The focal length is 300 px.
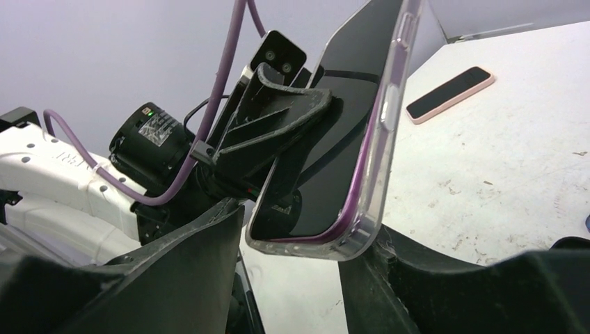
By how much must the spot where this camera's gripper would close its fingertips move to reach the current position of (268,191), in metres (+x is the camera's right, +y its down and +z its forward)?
(-0.008, -0.006, -0.004)

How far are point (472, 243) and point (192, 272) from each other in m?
0.338

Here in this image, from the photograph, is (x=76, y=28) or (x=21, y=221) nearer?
(x=21, y=221)

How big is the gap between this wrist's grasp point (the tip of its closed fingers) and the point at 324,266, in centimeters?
32.4

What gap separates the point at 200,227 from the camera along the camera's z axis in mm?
99

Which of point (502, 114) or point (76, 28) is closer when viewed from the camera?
point (502, 114)

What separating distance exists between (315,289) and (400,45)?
37.2 cm

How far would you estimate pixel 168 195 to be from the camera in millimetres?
259

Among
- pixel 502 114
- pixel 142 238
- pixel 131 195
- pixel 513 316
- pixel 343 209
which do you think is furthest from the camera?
pixel 502 114

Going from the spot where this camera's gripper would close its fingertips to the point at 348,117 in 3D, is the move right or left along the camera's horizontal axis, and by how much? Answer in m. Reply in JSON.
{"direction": "right", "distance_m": 0.024}

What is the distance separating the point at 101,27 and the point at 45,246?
42.8cm

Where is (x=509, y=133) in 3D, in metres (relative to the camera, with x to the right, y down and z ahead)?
(0.296, -0.044, 0.408)

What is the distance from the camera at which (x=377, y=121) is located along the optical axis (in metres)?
0.101

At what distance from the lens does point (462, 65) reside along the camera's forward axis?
62.8 cm

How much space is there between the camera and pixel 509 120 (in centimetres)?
42.7

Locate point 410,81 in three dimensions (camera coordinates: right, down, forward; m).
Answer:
(0.284, -0.205, 0.728)

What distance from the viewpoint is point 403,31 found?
0.395 ft

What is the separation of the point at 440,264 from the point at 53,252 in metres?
0.718

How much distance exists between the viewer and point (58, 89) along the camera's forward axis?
0.567m

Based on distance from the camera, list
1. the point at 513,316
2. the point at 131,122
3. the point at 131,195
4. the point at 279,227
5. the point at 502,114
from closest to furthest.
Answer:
the point at 513,316
the point at 279,227
the point at 131,122
the point at 131,195
the point at 502,114

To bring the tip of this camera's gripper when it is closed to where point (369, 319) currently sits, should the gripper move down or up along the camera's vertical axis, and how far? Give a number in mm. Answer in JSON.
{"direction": "down", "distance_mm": 24}

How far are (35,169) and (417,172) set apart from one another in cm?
48.3

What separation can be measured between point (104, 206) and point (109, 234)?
0.282ft

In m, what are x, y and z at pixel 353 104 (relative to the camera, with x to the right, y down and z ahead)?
(0.024, -0.025, 0.119)

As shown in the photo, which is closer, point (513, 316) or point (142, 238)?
point (513, 316)

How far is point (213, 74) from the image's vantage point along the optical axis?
64.8 cm

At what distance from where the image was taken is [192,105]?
2.136 ft
